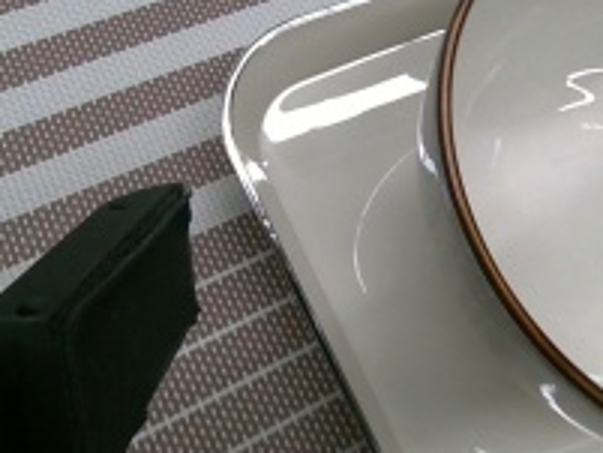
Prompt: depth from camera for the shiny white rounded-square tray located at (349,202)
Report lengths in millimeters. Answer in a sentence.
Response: I'd say 171 mm.

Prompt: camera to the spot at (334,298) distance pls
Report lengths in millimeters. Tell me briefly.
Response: About 164 mm.

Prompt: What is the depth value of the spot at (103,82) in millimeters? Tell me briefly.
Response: Maybe 180 mm.

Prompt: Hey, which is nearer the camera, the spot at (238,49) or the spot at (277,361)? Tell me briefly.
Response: Should be the spot at (277,361).

